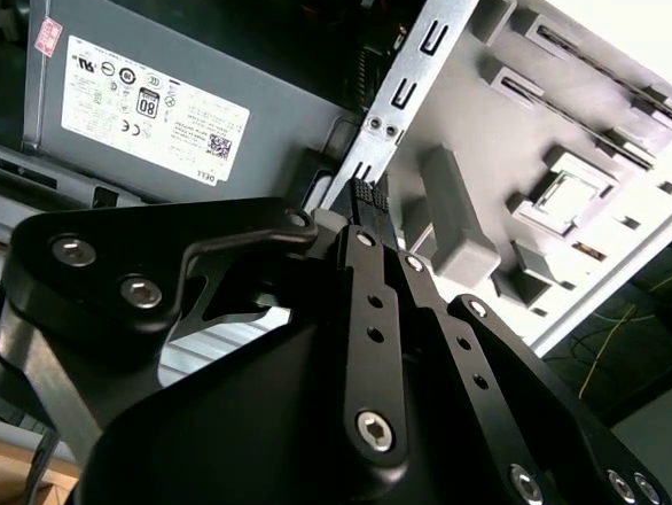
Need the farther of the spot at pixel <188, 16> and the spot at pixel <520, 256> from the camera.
The spot at pixel <520, 256>
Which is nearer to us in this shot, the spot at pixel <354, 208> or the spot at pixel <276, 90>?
The spot at pixel <354, 208>
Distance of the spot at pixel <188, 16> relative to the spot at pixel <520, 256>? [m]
0.314 m
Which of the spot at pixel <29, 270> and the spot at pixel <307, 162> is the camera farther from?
The spot at pixel <307, 162>
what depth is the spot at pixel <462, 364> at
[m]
0.088 m
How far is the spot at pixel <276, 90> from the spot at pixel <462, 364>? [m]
0.143 m
